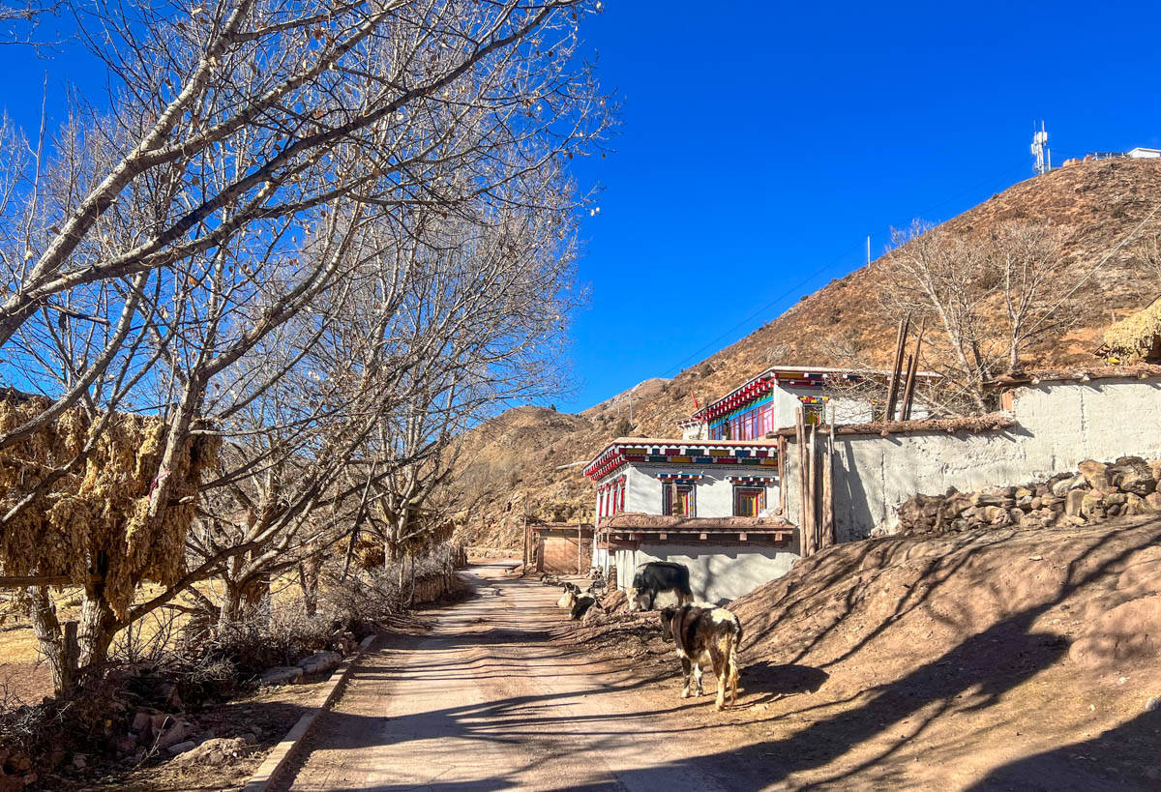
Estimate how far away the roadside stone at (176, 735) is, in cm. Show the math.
Edges: (159, 746), (188, 723)
Actual size: about 33.9 cm
Apparent size = sqrt((188 - 159)^2 + (746 - 723)^2) = 37 px
Focal length: about 810 px
Depth = focal length * actual size / apparent size = 810 * 33.9 / 37 = 742.1 cm
